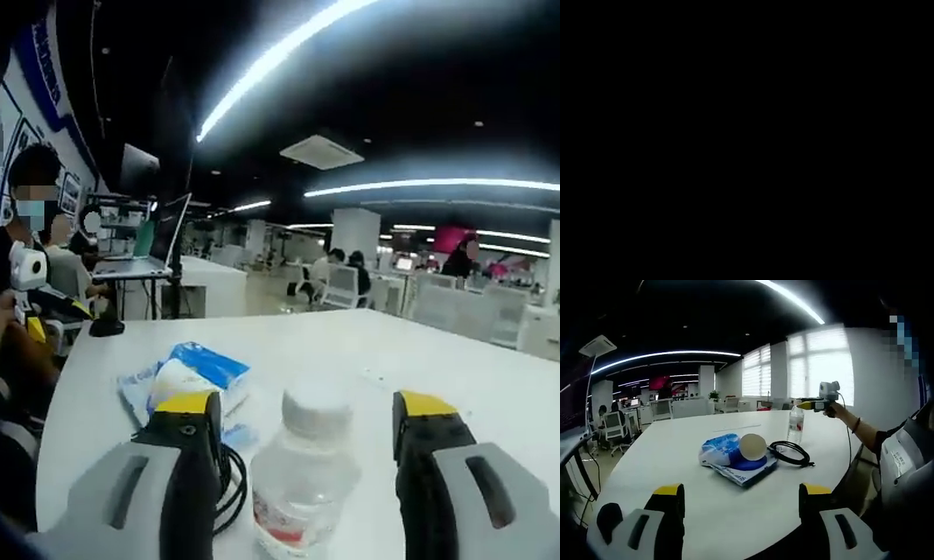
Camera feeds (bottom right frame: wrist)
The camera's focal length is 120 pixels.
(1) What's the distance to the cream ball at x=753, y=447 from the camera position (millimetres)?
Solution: 319 mm
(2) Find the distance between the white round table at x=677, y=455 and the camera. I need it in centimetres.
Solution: 37.0 cm
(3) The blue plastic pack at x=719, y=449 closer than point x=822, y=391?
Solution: Yes
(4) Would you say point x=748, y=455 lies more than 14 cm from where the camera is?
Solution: Yes
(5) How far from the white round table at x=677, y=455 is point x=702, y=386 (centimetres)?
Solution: 575.1 cm
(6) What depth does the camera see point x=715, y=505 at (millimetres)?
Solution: 188 mm
